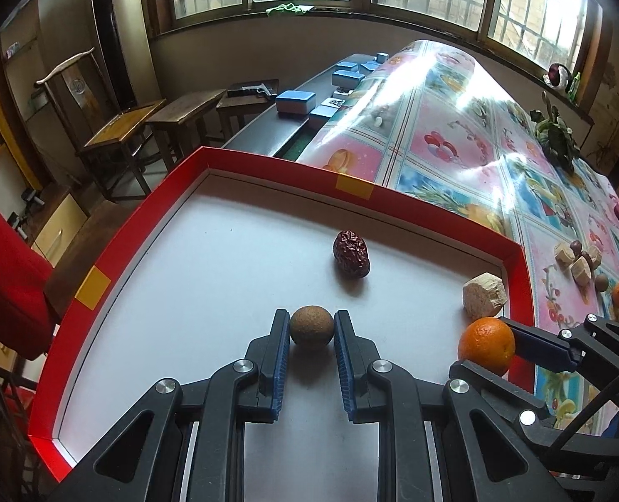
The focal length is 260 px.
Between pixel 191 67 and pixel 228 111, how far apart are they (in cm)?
70.9

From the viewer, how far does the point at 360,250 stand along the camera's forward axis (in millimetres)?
144

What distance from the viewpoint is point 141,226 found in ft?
0.483

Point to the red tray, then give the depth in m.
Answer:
(517, 273), 0.138 m

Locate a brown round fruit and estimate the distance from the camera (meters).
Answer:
(312, 327), 0.108 meters

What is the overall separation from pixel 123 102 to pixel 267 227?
1699 mm

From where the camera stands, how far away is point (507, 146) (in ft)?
0.938

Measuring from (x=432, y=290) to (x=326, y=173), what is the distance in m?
0.103

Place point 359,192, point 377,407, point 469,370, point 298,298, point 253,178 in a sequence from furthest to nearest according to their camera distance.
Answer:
point 253,178, point 359,192, point 298,298, point 469,370, point 377,407

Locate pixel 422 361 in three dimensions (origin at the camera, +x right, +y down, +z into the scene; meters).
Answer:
(0.062, 0.060, 0.121)

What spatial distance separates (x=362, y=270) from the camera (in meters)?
0.142

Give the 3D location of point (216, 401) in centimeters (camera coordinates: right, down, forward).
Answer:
(-2.6, 4.2, 6.0)

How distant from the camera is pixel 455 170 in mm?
233

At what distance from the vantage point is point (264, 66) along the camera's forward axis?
112.5cm

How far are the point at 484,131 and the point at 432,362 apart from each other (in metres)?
0.337

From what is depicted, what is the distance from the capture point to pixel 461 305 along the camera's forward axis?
14.2 centimetres

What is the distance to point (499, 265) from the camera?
158 millimetres

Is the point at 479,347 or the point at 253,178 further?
the point at 253,178

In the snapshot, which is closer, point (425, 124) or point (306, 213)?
point (306, 213)
